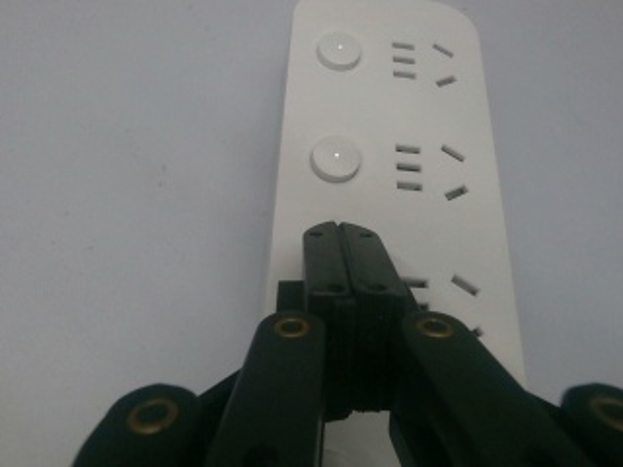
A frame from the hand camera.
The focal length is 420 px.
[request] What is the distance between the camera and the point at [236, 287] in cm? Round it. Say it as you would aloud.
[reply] Fourteen centimetres
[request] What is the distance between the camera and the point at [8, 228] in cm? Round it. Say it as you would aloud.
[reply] Thirteen centimetres
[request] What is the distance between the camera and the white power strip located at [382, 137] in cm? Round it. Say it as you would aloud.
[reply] Thirteen centimetres
